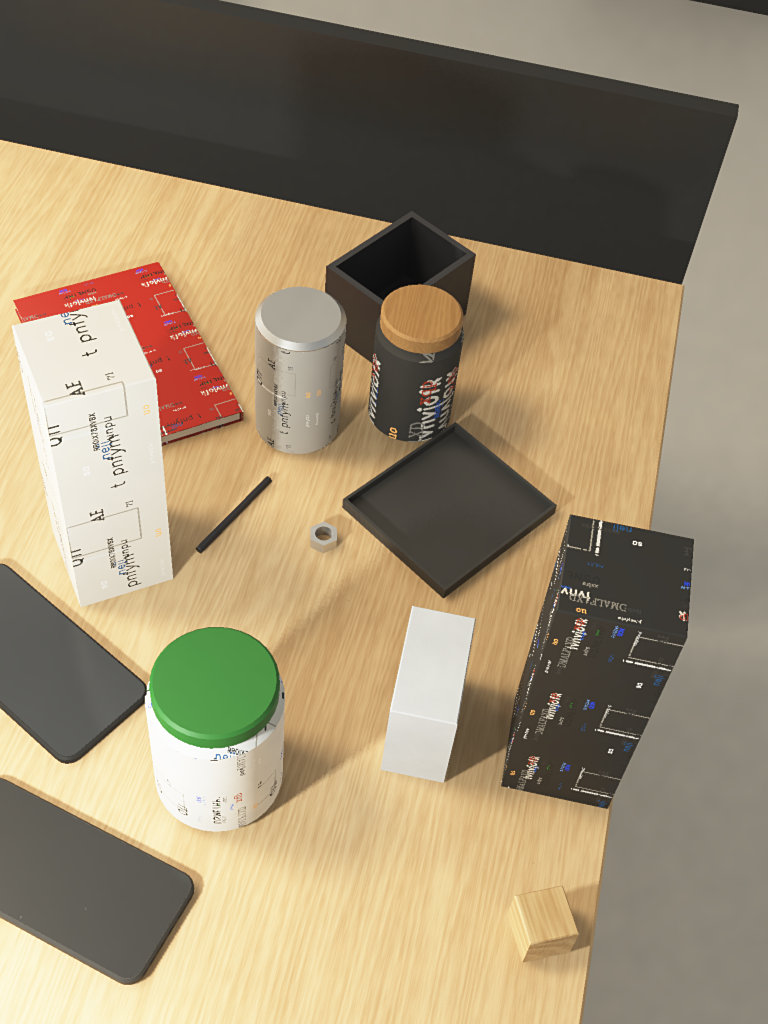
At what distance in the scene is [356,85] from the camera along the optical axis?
125.5 centimetres

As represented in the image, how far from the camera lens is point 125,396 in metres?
0.809

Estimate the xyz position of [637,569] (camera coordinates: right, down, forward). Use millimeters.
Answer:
(140, 32, 748)

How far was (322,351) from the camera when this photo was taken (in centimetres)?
96.6

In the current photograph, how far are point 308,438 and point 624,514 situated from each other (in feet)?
0.821

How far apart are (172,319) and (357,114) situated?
30.9 centimetres

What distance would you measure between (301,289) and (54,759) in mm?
376

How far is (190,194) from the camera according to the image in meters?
1.234

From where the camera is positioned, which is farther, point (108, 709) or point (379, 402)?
point (379, 402)

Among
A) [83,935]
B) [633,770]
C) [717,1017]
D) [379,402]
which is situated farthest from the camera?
[633,770]

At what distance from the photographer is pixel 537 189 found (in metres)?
1.298

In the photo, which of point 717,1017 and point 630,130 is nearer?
point 630,130

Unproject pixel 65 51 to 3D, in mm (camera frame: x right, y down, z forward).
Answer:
(-306, -443, 1301)

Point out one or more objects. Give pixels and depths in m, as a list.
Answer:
- box [98,448]: 0.835 m
- jar [216,728]: 0.767 m

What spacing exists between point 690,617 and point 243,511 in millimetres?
1015

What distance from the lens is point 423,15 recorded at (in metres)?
2.725

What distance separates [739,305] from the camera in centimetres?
226.7

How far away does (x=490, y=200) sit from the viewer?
1.321 metres
